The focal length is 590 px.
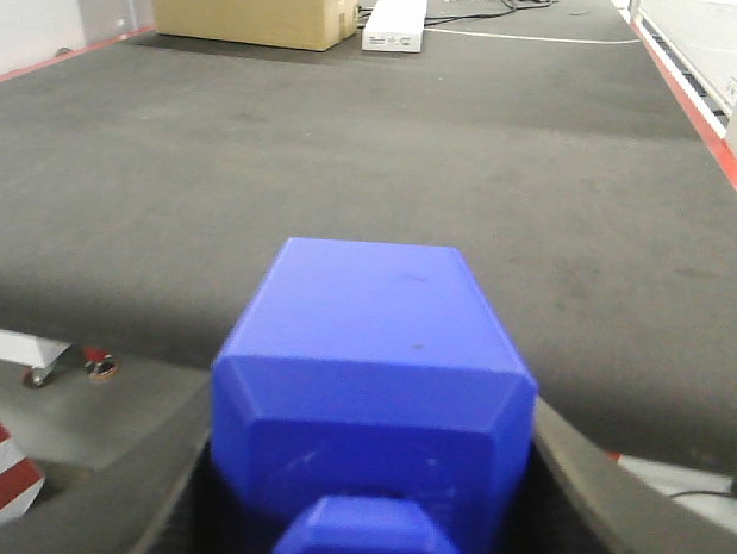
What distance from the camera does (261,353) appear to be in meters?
0.09

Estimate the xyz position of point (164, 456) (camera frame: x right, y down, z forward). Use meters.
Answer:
(-0.030, 0.026, 0.088)

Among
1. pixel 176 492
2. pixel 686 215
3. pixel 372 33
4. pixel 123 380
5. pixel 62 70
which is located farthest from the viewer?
pixel 123 380

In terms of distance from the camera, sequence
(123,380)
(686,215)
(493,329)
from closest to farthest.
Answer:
(493,329) → (686,215) → (123,380)

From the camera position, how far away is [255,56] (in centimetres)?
134.2

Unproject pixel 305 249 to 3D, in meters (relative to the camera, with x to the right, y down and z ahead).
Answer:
(-0.015, -0.007, 0.144)

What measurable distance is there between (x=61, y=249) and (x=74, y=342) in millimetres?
102

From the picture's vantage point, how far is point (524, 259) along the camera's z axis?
625 millimetres

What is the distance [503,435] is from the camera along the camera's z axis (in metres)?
0.08

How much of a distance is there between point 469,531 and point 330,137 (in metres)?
0.87

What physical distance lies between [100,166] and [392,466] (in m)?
0.83

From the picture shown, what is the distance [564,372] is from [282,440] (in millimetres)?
456

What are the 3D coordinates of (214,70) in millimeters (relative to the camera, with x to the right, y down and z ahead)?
(-320, -430, 1227)

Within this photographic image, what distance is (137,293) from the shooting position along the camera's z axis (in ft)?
1.91

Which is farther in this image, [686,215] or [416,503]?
[686,215]

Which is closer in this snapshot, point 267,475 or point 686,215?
point 267,475

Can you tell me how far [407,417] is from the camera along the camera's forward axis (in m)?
0.08

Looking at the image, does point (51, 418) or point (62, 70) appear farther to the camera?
point (51, 418)

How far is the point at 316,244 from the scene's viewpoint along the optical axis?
0.487 feet

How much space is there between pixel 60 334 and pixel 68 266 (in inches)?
2.72

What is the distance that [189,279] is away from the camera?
23.28 inches

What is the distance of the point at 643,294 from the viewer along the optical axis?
1.879 feet

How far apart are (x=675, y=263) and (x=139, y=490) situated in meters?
0.65
